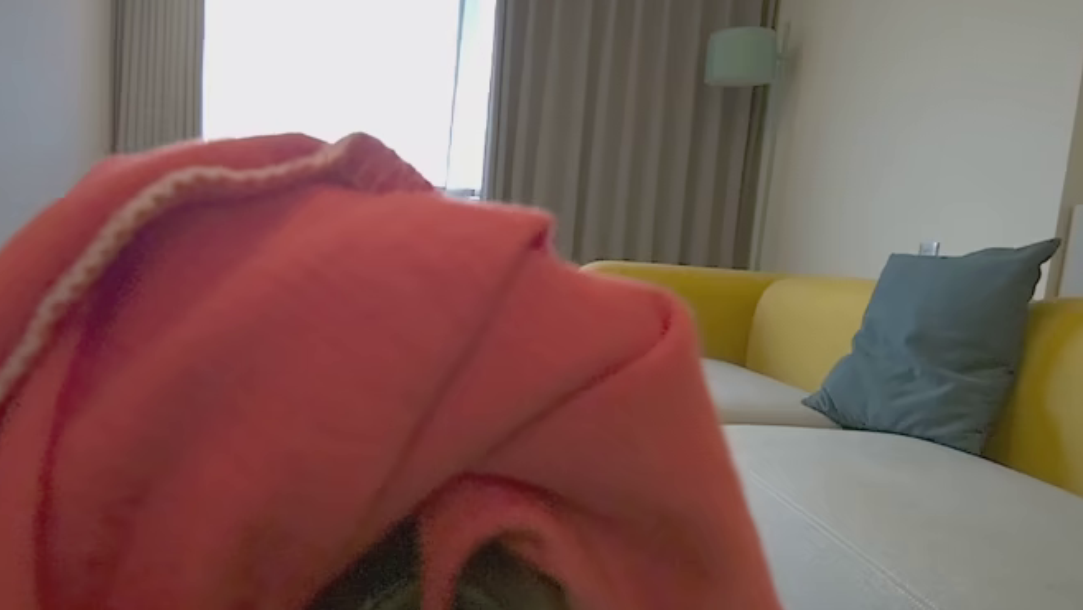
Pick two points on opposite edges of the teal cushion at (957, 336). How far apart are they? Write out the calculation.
Real span ≈ 31.9 cm
Edge pixels: (869, 307), (1019, 357)
Span in pixels = sqrt((1019 - 869)^2 + (357 - 307)^2) = 158 px
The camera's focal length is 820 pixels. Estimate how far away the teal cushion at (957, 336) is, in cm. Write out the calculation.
Distance = focal length * real span / span in pixels = 820 * 31.9 / 158 = 165.6 cm
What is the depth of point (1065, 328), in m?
1.40
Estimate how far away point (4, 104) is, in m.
2.73
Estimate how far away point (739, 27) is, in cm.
359.0
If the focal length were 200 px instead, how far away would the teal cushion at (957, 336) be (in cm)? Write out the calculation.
Distance = focal length * real span / span in pixels = 200 * 31.9 / 158 = 40.4 cm
